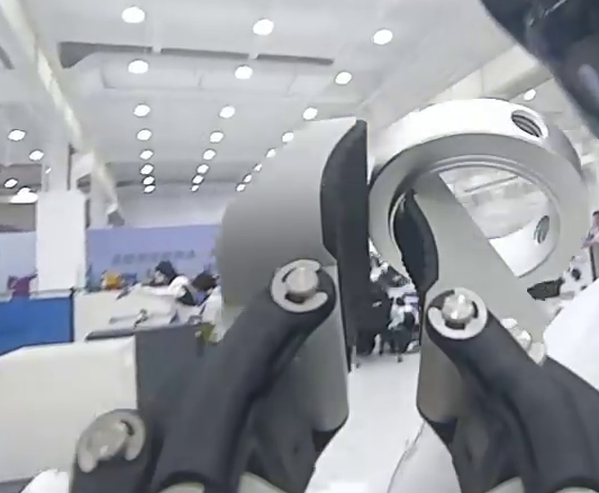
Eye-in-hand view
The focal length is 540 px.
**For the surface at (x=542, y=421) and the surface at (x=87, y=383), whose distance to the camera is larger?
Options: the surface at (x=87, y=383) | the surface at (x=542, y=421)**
the surface at (x=87, y=383)

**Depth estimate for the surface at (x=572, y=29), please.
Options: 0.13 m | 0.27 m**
0.27 m

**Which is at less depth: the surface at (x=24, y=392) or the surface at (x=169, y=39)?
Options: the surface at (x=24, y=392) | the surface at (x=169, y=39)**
the surface at (x=24, y=392)

